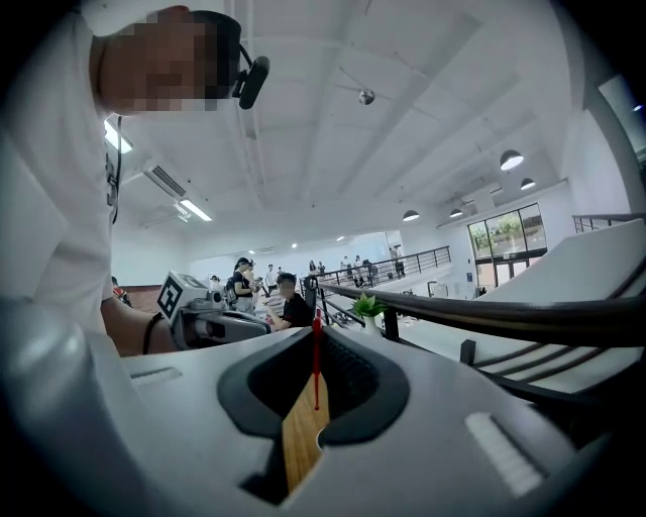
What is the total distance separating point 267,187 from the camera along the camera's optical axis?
4183mm

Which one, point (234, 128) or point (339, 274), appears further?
point (339, 274)

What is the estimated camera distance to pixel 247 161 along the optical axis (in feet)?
9.15

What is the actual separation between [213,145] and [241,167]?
78.4cm

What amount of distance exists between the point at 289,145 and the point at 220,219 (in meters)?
3.78

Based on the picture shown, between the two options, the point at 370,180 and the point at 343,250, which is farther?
the point at 343,250

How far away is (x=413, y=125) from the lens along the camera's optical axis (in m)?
2.58

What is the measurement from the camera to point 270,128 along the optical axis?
7.582ft

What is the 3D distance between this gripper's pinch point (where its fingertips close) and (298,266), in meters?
6.04

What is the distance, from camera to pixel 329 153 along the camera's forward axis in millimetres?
3369

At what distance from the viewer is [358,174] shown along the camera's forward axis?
14.351ft

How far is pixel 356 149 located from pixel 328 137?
2.983 feet

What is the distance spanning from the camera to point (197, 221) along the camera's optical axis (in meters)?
4.59

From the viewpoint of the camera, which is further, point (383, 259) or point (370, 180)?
point (383, 259)

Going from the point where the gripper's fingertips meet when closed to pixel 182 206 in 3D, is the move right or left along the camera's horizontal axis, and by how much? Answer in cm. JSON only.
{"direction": "left", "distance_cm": 313.7}

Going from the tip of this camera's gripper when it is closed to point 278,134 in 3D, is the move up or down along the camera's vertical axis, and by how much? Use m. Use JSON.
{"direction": "up", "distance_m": 2.452}

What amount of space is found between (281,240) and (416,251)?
5829mm

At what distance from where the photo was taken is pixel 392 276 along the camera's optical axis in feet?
20.53

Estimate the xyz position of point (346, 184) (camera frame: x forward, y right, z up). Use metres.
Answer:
(4.840, 0.871, 2.406)

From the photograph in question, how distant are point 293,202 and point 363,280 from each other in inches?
167.02

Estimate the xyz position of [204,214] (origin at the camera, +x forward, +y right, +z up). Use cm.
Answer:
(339.3, -308.5, 108.2)

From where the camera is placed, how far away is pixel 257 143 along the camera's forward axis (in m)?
2.38

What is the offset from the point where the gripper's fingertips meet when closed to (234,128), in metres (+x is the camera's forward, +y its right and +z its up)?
(1.827, -1.456, 2.204)

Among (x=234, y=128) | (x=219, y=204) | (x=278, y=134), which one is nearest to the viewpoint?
(x=234, y=128)

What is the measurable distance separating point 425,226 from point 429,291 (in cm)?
303.7

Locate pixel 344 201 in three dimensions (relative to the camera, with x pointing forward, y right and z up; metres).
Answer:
(5.632, 0.912, 2.075)

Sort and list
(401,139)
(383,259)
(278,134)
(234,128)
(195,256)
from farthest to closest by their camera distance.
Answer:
(383,259) > (195,256) > (401,139) > (278,134) > (234,128)
